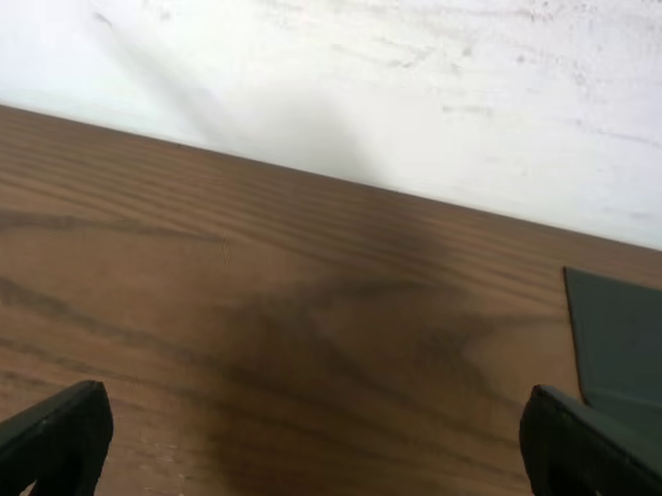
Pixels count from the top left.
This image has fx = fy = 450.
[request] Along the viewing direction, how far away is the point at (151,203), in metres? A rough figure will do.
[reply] 0.26 m, roughly.
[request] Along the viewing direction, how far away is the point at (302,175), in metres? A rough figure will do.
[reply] 0.29 m, roughly.
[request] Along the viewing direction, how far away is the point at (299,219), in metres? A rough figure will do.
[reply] 0.27 m, roughly.
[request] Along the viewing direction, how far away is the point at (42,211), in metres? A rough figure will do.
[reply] 0.24 m, roughly.
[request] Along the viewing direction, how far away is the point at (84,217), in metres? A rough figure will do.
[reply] 0.25 m, roughly.
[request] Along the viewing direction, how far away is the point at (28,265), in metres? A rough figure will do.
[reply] 0.23 m, roughly.
